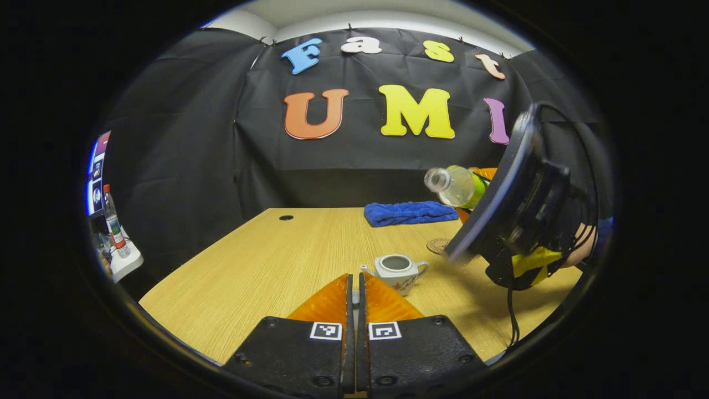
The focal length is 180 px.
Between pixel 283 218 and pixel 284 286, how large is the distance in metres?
0.389

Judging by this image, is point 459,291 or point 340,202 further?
point 340,202

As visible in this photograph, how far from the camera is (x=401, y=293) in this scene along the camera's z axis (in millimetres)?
217

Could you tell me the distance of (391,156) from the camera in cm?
68.2

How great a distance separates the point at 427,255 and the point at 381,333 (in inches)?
12.77

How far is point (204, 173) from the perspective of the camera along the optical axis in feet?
1.735

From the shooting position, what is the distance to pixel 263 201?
0.765 metres

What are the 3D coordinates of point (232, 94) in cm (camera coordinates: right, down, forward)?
(-59.8, -60.4, 55.5)

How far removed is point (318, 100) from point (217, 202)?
0.678 m

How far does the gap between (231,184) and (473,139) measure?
1.130 m

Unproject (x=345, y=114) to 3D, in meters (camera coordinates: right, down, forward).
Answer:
(-0.033, -0.422, 0.669)

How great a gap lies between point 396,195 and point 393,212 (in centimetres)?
18.1

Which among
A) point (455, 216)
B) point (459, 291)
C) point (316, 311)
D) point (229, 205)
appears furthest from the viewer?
point (229, 205)

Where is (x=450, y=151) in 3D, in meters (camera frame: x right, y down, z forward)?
(0.414, -0.252, 0.653)

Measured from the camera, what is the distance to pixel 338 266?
0.314 m

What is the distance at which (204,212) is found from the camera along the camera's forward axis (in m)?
0.539

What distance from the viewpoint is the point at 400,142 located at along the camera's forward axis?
2.197 feet

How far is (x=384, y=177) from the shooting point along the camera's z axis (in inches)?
27.49

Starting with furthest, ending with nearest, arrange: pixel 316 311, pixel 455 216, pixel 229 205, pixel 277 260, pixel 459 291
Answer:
pixel 229 205 → pixel 455 216 → pixel 277 260 → pixel 459 291 → pixel 316 311

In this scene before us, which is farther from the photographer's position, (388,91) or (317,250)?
(388,91)

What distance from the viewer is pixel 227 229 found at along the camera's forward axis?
0.649m

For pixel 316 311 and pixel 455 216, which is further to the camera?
pixel 455 216
